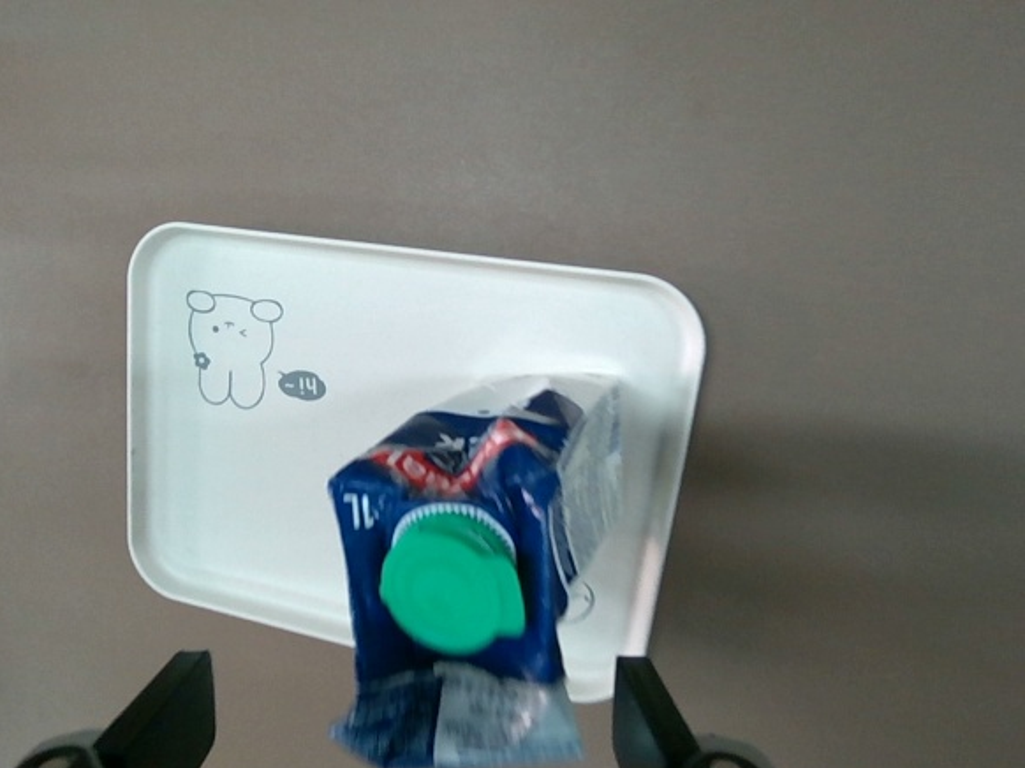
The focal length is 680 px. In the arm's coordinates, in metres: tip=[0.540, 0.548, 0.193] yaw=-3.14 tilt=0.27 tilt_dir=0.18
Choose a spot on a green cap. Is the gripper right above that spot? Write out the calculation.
Green cap: at (451, 594)
Going straight down, the gripper lands at: (420, 673)
Error right in the picture ≈ 0.009 m
Error up in the picture ≈ 0.022 m
Picture right, in the arm's axes = (cos(yaw), sin(yaw)) = (cos(-3.14), sin(-3.14)) = (-1.000, -0.002)
Picture up, in the arm's axes = (-sin(yaw), cos(yaw)) = (0.002, -1.000)
Move = error right · picture right + error up · picture up = 0.009 · (-1.000, -0.002) + 0.022 · (0.002, -1.000) = (-0.009, -0.022) m
Goal = tip + move = (0.540, 0.548) + (-0.009, -0.022) = (0.531, 0.526) m
Distance to move = √((-0.009)² + (-0.022)²) = 0.024 m
Lined up (within 0.02 m)? 0.024 ≥ 0.02, so no
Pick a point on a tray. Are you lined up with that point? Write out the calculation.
Tray: at (282, 351)
Going straight down, the gripper lands at: (420, 673)
Error right in the picture ≈ -0.145 m
Error up in the picture ≈ 0.065 m
Picture right, in the arm's axes = (cos(yaw), sin(yaw)) = (cos(-3.14), sin(-3.14)) = (-1.000, -0.002)
Picture up, in the arm's axes = (-sin(yaw), cos(yaw)) = (0.002, -1.000)
Move = error right · picture right + error up · picture up = -0.145 · (-1.000, -0.002) + 0.065 · (0.002, -1.000) = (0.145, -0.065) m
Goal = tip + move = (0.540, 0.548) + (0.145, -0.065) = (0.685, 0.483) m
Distance to move = √(0.145² + (-0.065)²) = 0.159 m
Lined up (within 0.02 m)? 0.159 ≥ 0.02, so no
